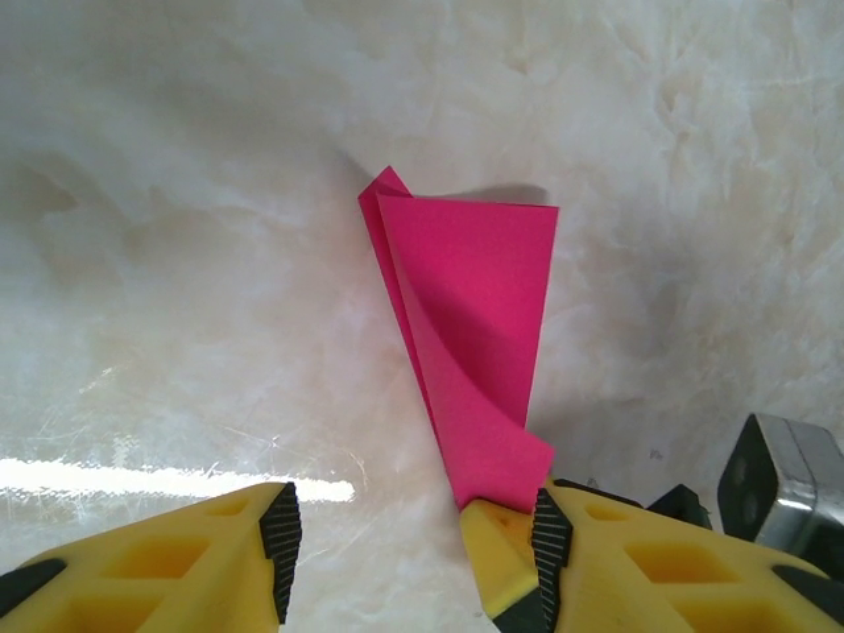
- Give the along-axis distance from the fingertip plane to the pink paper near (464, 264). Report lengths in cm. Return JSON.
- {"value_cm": 10.2}
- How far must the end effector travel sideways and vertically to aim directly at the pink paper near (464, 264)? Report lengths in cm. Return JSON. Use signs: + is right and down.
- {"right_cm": 1.6, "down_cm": -1.0}
